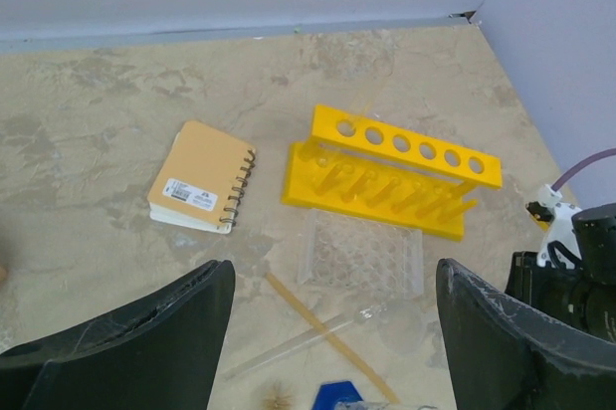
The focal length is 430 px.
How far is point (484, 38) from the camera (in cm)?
74.5
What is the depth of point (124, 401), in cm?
7.8
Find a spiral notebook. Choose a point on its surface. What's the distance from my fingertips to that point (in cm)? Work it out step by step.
Where the fingertips would meet: at (333, 269), depth ≈ 14.8 cm
Spiral notebook: at (201, 175), depth ≈ 44.1 cm
Forward = object depth − fingertip depth = 44.1 − 14.8 = 29.3 cm
Right of the fingertips ≈ -15.1 cm
Down from the fingertips ≈ -4.7 cm
Total distance = √(forward² + right² + down²) = √(29.3² + (-15.1)² + (-4.7)²) = 33.3 cm
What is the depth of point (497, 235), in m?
0.582
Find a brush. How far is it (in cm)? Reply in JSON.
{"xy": [277, 407], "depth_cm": 39.7}
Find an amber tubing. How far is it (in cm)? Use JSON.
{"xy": [325, 333], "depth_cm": 44.1}
